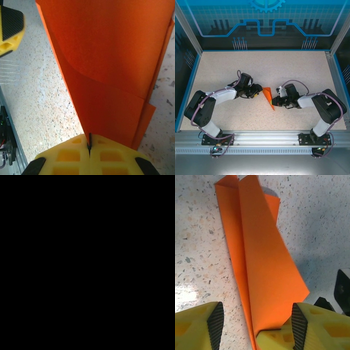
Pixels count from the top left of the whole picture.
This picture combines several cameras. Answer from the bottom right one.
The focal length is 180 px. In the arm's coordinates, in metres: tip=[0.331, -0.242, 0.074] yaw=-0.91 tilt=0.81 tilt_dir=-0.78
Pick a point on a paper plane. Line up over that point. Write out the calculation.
Paper plane: pixel (259, 255)
Going straight down, the gripper lands at: (198, 269)
Gap right in the image ≈ 0.038 m
Gap up in the image ≈ 0.008 m
Image right, in the arm's axes = (cos(yaw), sin(yaw)) = (cos(-0.91), sin(-0.91)) = (0.614, -0.790)
Image up, in the arm's axes = (-sin(yaw), cos(yaw)) = (0.790, 0.614)
Move = gap right × image right + gap up × image up = 0.038 × (0.614, -0.790) + 0.008 × (0.790, 0.614) = (0.030, -0.025) m
New position = tip + move = (0.331, -0.242) + (0.030, -0.025) = (0.361, -0.267) m
Distance to move = √(0.030² + (-0.025)²) = 0.039 m
Lined up to begin with (within 0.02 m)? 0.039 ≥ 0.02, so no
